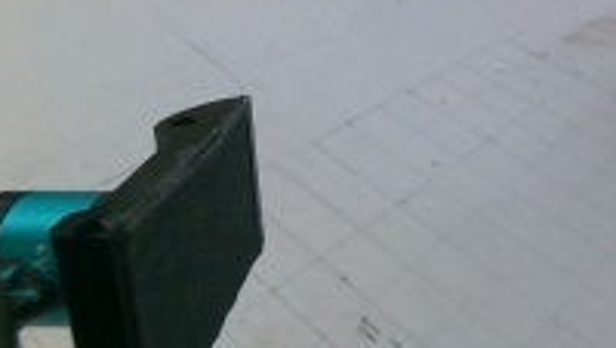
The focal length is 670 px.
point column 115, row 115 distance from lens	11.7 inches
point column 469, row 186 distance from lens	10.4 inches
point column 149, row 7 to point column 405, row 26 dist	5.3 inches
